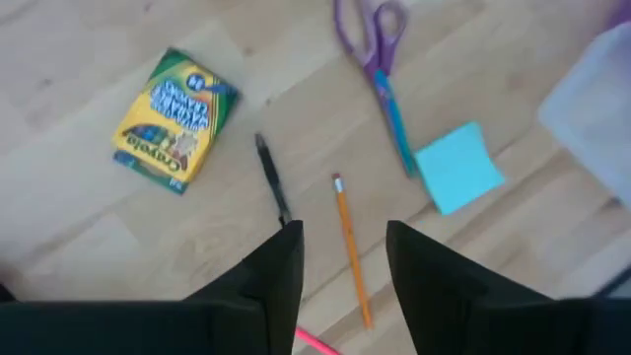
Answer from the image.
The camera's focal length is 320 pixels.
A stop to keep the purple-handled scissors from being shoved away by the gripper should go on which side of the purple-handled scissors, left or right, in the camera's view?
Right
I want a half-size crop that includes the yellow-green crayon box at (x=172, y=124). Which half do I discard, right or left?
Right
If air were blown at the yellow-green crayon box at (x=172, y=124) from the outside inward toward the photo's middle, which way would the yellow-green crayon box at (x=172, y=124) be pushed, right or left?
Right
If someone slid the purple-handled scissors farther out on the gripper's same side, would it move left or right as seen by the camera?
Right
